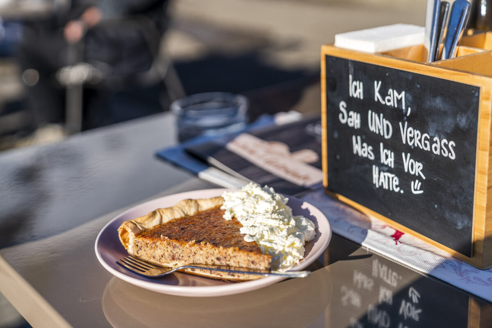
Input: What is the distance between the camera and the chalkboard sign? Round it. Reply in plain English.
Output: That's 0.67 m.
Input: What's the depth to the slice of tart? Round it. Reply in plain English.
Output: Estimated at 0.64 m.
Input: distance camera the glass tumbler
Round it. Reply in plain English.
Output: About 1.06 m.
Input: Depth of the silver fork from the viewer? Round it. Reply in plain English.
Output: 0.63 m.
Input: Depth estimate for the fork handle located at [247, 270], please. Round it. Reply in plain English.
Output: Roughly 0.60 m from the viewpoint.
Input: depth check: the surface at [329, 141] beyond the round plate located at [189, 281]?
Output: Yes.
